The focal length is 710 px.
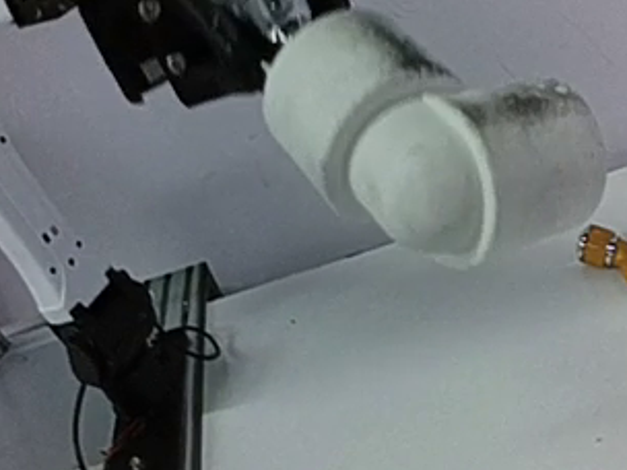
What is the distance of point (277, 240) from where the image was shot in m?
0.812

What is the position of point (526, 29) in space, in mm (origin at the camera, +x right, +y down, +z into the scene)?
(220, -216, 697)

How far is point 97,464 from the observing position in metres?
0.645

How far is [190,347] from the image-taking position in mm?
732

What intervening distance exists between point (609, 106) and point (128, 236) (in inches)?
22.44

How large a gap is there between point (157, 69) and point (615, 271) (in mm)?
530

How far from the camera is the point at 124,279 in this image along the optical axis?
23.96 inches

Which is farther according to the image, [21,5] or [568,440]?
[568,440]

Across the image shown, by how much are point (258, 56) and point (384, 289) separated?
1.888ft

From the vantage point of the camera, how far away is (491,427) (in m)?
0.548

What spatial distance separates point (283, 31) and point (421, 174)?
6.7 cm

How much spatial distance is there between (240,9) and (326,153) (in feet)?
0.192

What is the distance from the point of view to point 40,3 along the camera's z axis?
1.092ft

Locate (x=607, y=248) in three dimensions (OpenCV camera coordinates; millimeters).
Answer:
(276, 13, 629)

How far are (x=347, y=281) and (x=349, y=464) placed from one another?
0.247 metres

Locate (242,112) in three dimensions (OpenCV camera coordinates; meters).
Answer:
(-0.075, -0.127, 0.731)

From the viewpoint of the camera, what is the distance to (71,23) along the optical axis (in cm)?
66.5

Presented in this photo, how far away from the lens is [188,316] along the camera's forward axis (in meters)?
0.783

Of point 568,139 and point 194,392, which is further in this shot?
point 194,392

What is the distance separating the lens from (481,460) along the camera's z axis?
0.526 metres

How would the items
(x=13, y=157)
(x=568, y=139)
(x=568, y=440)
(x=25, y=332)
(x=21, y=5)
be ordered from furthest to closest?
(x=25, y=332)
(x=13, y=157)
(x=568, y=440)
(x=21, y=5)
(x=568, y=139)

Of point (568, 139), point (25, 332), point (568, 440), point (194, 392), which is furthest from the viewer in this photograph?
point (25, 332)

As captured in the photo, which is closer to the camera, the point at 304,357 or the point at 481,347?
the point at 481,347
